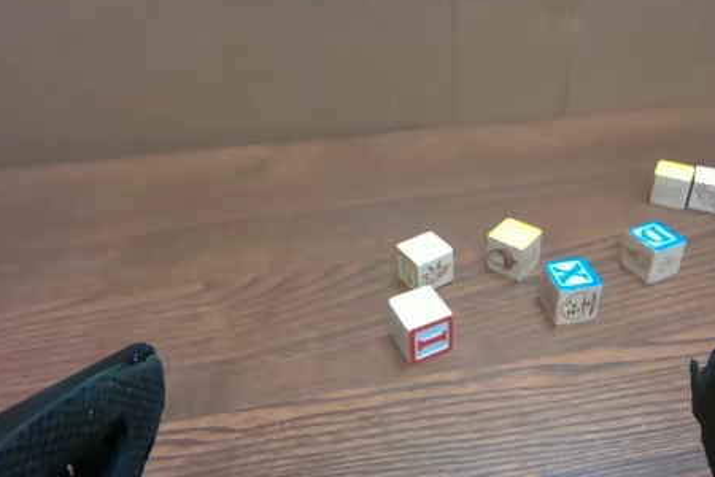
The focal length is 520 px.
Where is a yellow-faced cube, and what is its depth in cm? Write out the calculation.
Pixel: (515, 237)
Opposite edges: (502, 274), (523, 222)
Span in pixels = √((523 - 502)² + (274 - 222)²) = 56 px
Actual span ≈ 4.1 cm
Depth = focal length × actual span / span in pixels = 520 × 4.1 / 56 = 38.1 cm
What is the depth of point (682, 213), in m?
0.453
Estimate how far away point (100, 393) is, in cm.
7.6
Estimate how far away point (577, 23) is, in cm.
60.8
